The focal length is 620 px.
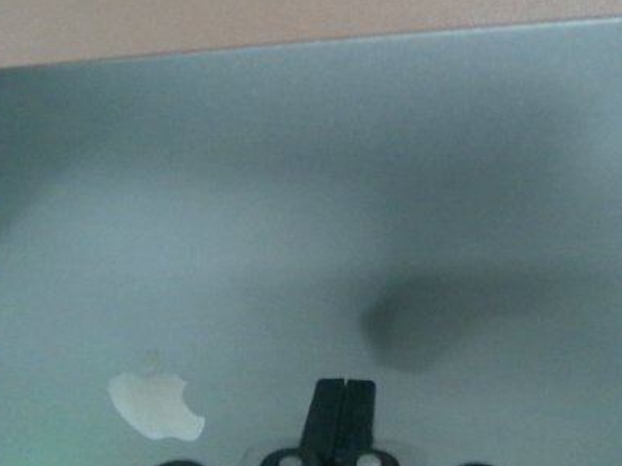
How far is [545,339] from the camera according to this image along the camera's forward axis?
212 mm

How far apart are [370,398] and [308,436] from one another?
22mm

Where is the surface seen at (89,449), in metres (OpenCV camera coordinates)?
(-0.090, 0.089, 0.270)

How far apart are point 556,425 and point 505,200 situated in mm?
82

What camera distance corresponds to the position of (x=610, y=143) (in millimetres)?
203

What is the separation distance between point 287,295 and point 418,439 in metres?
0.072

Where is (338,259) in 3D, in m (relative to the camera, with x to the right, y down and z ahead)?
(0.011, 0.009, 0.229)

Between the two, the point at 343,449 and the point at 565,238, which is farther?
the point at 565,238

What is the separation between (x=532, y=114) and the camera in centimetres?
20.7

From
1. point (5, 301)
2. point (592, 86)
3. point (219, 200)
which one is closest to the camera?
point (592, 86)

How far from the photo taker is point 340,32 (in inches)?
9.43

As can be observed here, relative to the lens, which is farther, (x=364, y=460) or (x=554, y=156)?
(x=554, y=156)

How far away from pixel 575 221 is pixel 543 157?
25mm

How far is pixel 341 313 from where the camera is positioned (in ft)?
0.757

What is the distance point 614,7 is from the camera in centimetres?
20.8

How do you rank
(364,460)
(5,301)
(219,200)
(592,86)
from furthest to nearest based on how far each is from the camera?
(5,301) → (219,200) → (592,86) → (364,460)

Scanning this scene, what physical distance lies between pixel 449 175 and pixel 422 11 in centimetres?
6.6

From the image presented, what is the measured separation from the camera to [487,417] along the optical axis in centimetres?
21.9

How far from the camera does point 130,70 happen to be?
0.242 meters

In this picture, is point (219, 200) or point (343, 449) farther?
point (219, 200)

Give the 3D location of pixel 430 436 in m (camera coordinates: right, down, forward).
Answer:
(0.044, 0.075, 0.226)

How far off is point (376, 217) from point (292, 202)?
1.27 inches

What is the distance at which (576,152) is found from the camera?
0.672 feet
